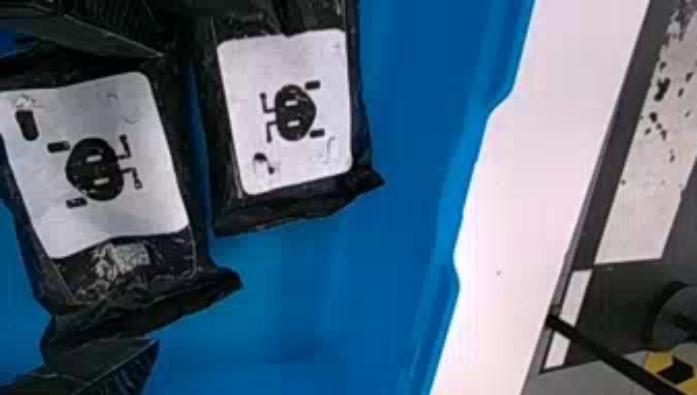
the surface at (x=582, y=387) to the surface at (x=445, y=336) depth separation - 167.5 centimeters.
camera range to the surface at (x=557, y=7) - 28.7 centimeters.
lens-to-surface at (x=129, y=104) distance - 17.4 centimeters.
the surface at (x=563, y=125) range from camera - 32.2 centimeters.
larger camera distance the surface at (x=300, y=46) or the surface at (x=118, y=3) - The surface at (x=300, y=46).
